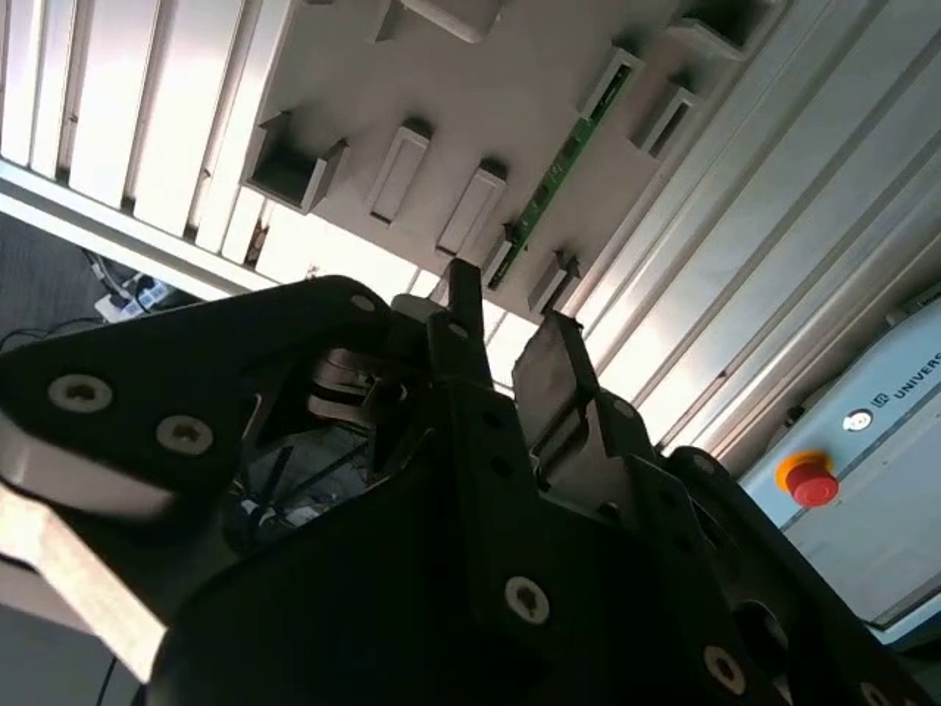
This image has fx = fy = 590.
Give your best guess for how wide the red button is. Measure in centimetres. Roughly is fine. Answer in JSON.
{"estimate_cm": 3}
